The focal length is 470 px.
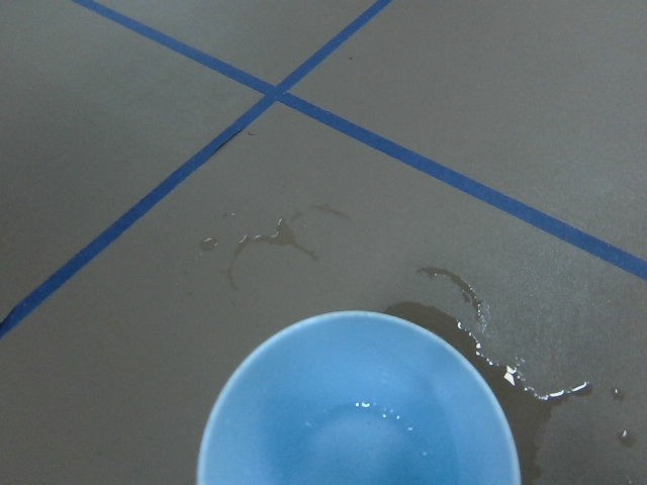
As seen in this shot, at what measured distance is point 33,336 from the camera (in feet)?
0.77

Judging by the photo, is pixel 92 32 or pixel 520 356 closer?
pixel 520 356

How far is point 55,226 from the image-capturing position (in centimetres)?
27.1

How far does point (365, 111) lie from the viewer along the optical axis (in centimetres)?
30.0

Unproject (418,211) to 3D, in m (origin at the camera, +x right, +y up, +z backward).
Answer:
(0.051, 0.016, -0.254)

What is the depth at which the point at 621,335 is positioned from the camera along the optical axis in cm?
20.8

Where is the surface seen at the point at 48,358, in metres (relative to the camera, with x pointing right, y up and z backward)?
(-0.134, -0.057, -0.226)

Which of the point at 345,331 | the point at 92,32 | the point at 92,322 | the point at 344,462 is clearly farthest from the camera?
the point at 92,32

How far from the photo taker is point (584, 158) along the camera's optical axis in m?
0.26

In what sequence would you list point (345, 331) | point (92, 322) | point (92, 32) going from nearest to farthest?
1. point (345, 331)
2. point (92, 322)
3. point (92, 32)

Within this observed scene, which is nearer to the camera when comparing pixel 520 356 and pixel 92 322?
pixel 520 356

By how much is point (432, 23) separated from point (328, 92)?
4.03 inches

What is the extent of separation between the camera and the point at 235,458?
144mm

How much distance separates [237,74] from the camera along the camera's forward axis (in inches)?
13.04

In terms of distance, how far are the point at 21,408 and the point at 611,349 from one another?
0.880ft

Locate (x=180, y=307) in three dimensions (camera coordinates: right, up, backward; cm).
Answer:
(-7.2, -3.4, -23.5)

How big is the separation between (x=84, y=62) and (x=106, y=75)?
28 millimetres

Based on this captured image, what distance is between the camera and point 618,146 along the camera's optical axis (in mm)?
267

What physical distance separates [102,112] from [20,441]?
8.35 inches

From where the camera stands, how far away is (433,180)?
265 millimetres

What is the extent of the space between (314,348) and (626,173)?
0.21 metres

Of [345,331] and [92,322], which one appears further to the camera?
[92,322]
